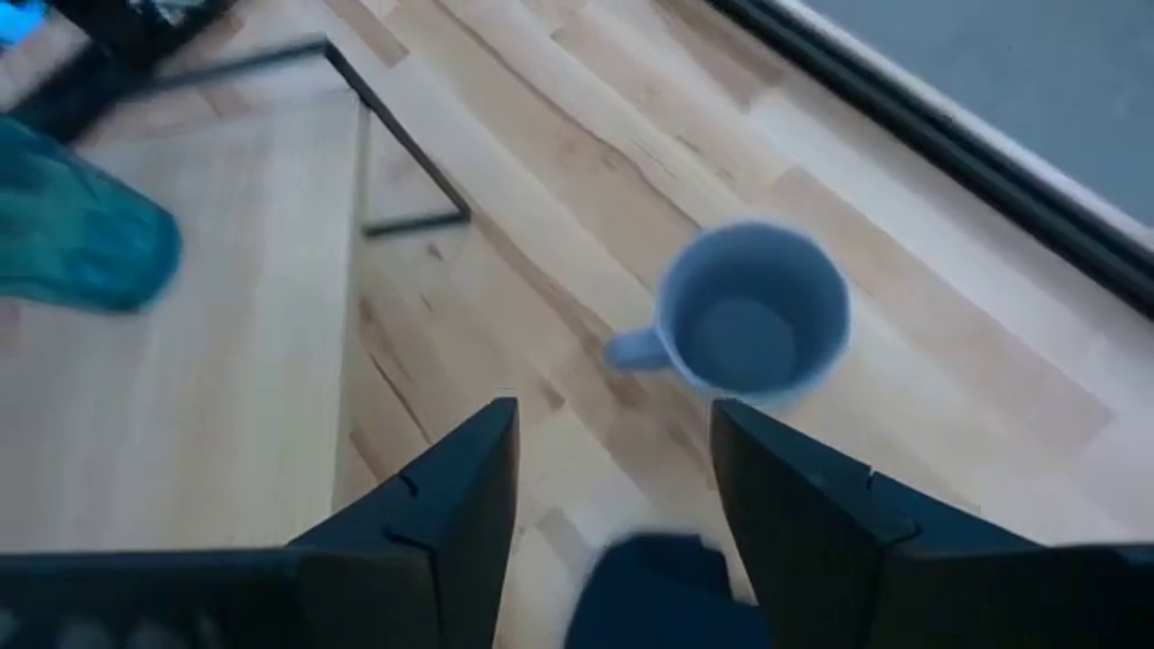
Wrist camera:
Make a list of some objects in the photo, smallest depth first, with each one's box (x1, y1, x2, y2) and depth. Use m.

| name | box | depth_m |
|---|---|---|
| dark blue object | [564, 534, 768, 649] | 0.312 |
| blue mug | [606, 222, 849, 404] | 0.357 |

